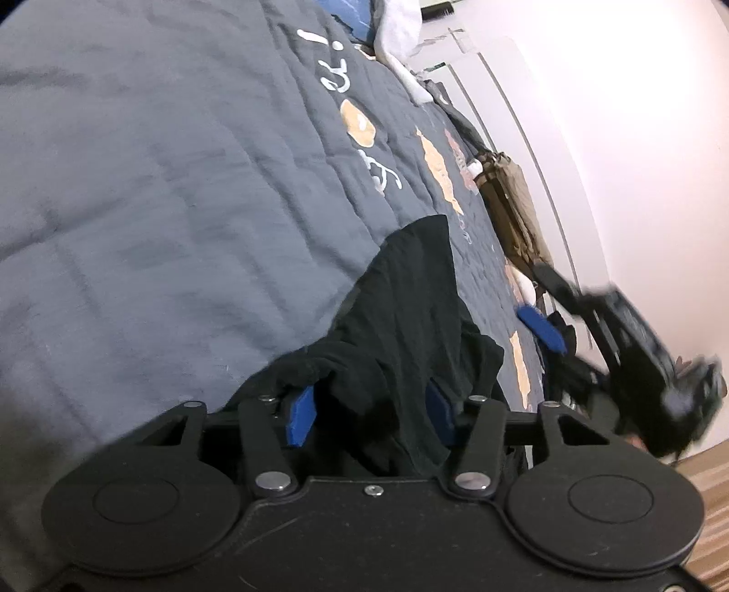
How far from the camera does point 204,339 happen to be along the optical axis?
0.108 metres

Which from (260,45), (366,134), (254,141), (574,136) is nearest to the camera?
(254,141)

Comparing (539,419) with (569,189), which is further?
(569,189)

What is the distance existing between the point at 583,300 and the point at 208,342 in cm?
23.2

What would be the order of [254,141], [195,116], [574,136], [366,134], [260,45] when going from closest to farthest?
[195,116]
[254,141]
[260,45]
[366,134]
[574,136]

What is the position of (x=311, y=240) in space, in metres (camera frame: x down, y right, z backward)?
(-0.033, -0.034, -0.186)

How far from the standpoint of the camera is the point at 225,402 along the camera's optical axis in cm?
10.8

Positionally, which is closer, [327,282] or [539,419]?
[539,419]

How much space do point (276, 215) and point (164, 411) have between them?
111 millimetres

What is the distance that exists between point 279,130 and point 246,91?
3.5 cm

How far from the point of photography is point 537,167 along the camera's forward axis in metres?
1.364

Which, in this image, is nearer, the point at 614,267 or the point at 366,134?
the point at 366,134

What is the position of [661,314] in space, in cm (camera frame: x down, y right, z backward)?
(8.9, 171.0, -148.1)

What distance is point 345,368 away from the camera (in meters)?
0.144

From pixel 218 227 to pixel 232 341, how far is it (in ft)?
0.157

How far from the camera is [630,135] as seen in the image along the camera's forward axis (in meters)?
1.163

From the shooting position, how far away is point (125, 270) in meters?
0.087

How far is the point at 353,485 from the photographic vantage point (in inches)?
2.42

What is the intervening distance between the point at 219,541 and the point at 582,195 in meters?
1.756

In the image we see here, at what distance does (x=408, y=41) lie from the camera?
0.680 metres

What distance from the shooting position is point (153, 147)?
0.344ft

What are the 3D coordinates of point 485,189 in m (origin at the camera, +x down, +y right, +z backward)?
(-0.416, 0.421, -1.191)

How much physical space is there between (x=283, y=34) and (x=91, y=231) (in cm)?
25.7
